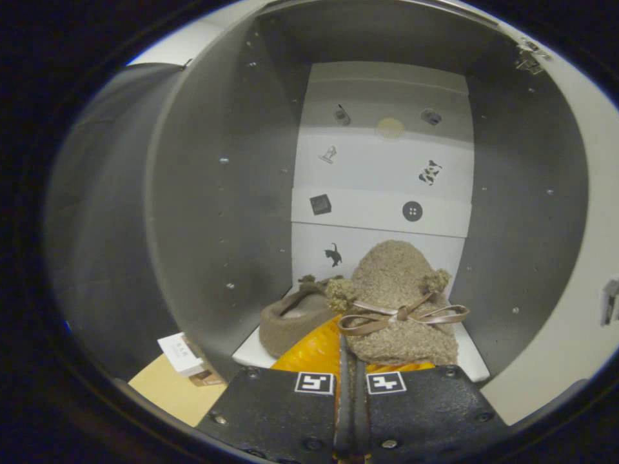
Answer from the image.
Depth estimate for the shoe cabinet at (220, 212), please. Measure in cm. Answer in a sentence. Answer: From the viewpoint of this photo, the shoe cabinet at (220, 212) is 21.2 cm away.
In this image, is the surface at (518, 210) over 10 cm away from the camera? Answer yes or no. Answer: yes
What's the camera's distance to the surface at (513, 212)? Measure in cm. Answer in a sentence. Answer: From the lens, the surface at (513, 212) is about 16.8 cm away.
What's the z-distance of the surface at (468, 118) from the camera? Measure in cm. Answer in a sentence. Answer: Measured from the camera, the surface at (468, 118) is 26.0 cm away.
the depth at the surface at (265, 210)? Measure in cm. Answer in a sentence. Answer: The photo places the surface at (265, 210) at a depth of 30.7 cm.
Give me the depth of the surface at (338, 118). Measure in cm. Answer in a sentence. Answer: The photo places the surface at (338, 118) at a depth of 34.2 cm.
